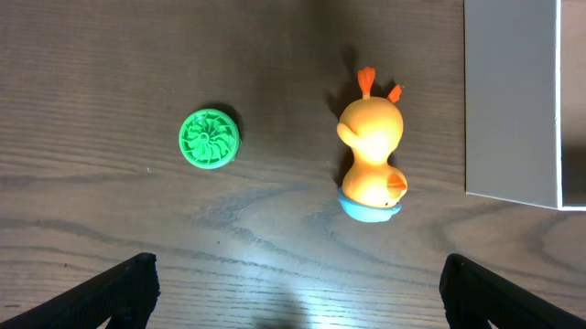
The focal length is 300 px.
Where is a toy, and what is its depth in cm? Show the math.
Location: (373, 188)
Edges: (370, 68), (373, 221)
Size in pixels = sqrt((373 - 370)^2 + (221 - 68)^2) = 153 px
True size ≈ 12.3 cm
Depth = focal length * true size / size in pixels = 300 * 12.3 / 153 = 24.1 cm
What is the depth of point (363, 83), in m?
0.239
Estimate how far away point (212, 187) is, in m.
0.281
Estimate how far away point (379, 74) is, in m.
0.282
